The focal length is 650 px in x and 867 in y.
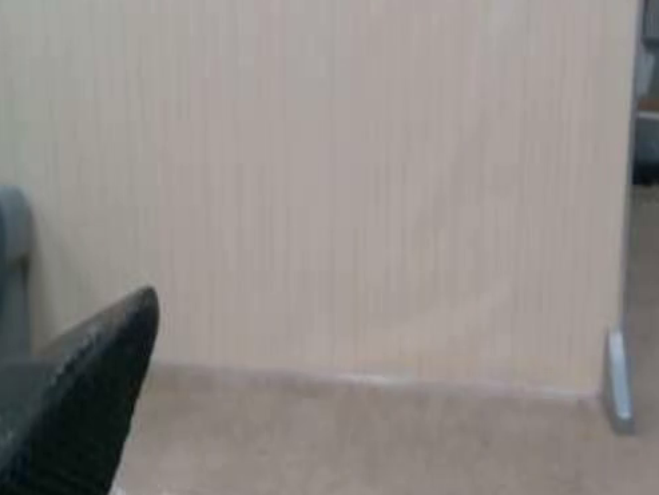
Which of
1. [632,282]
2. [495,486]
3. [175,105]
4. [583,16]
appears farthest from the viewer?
[632,282]

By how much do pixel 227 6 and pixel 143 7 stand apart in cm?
17.1

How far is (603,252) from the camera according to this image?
1215 millimetres

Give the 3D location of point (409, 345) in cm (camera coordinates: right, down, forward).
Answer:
(16.7, 15.2, 132.6)

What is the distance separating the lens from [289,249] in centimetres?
134.0

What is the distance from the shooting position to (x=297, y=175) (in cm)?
131.0

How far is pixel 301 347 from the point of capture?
1.373m

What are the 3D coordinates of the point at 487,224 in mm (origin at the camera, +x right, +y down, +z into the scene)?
(311, -35, 1252)

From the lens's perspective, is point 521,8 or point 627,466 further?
point 521,8

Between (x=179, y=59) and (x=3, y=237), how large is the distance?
441 mm

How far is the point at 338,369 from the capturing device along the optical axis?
1365mm

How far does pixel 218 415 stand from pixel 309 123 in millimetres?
453

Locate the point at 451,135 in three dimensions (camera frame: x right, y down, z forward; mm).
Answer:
(235, -161, 1236)

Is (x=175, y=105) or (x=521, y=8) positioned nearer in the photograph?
(x=521, y=8)

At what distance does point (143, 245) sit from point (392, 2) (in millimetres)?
638

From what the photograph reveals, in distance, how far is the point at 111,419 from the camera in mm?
108

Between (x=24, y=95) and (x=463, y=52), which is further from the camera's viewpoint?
(x=24, y=95)

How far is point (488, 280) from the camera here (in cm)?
127.0

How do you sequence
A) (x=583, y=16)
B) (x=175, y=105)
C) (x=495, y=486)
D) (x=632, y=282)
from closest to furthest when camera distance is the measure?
(x=495, y=486) → (x=583, y=16) → (x=175, y=105) → (x=632, y=282)

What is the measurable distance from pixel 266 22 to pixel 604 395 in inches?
33.44

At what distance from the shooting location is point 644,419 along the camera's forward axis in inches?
45.46

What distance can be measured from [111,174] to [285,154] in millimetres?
372

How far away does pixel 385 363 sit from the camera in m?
1.343
